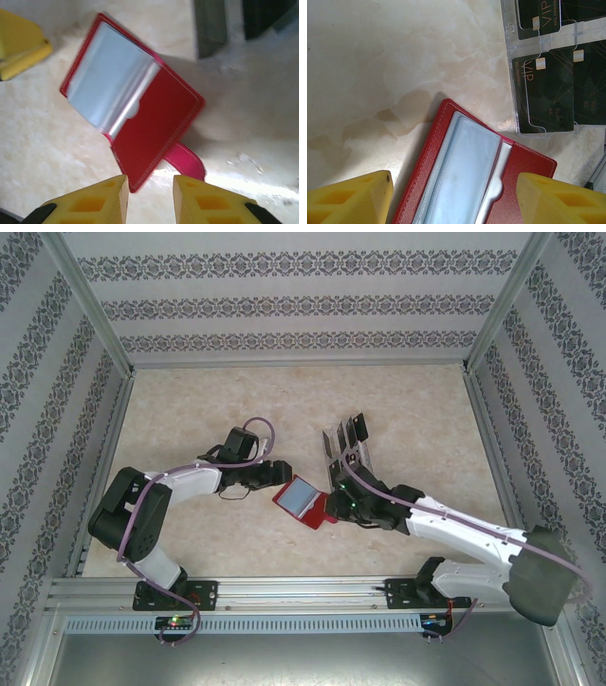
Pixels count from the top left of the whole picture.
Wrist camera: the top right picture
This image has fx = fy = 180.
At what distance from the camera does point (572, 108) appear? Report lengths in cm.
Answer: Maybe 18.4 centimeters.
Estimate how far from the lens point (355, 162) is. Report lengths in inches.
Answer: I'd say 4.1 inches.
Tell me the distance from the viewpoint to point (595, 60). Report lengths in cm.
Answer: Depth: 17.5 centimeters.
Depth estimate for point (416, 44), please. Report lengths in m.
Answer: Its depth is about 0.121 meters.
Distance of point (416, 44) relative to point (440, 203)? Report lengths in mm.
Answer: About 115 millimeters, straight-line.
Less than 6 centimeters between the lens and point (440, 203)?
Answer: no
